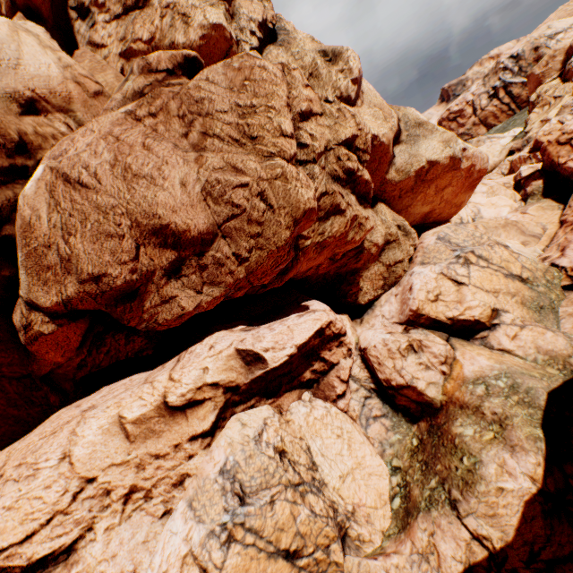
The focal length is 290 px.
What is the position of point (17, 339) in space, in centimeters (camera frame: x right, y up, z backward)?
(-975, -193, -1038)

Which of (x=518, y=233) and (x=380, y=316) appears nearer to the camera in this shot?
(x=380, y=316)

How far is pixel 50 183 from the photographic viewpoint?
8727 mm

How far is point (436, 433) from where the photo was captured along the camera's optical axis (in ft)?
39.0

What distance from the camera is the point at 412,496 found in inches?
443

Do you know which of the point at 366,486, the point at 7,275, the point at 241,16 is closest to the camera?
the point at 7,275

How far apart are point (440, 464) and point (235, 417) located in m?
8.00

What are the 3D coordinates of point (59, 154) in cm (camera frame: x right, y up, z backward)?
(-705, 410, -890)

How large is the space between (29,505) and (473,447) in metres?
13.3

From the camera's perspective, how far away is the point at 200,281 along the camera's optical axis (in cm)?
1028

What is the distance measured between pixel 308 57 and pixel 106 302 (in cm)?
1443

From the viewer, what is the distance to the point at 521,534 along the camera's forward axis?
8383mm

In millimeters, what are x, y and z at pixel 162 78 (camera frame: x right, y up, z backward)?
(-4832, 8111, -11164)

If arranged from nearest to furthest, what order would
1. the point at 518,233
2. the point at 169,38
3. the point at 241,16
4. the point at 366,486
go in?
the point at 366,486 < the point at 169,38 < the point at 241,16 < the point at 518,233

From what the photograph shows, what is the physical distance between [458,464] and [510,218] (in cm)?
1834

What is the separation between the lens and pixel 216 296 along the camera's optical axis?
35.0 ft

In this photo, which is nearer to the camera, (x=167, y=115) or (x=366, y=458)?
(x=167, y=115)

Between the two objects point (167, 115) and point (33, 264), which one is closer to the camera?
point (33, 264)

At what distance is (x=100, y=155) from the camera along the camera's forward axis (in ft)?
29.4

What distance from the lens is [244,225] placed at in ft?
32.0

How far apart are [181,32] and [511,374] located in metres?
19.6

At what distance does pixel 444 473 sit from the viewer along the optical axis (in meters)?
10.6

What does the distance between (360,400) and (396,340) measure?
12.1ft
